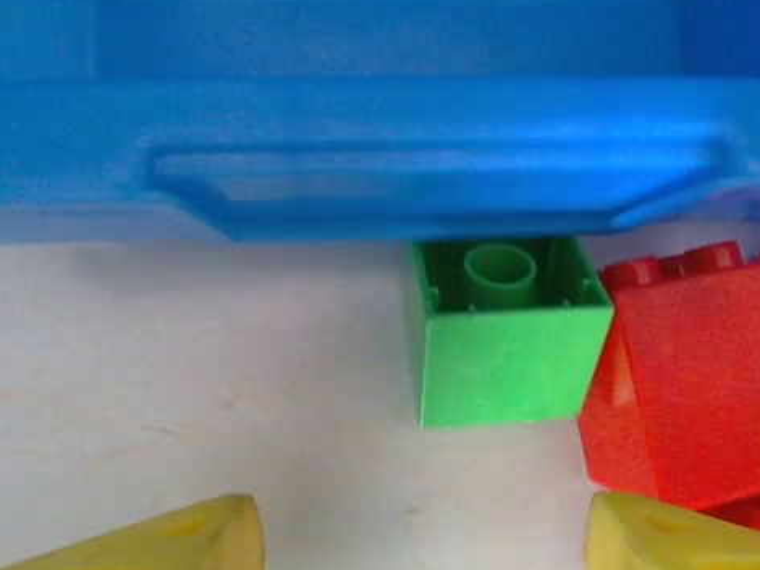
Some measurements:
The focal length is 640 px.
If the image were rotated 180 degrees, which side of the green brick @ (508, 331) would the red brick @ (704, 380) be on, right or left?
Left.
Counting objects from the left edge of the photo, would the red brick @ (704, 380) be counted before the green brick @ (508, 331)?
No.
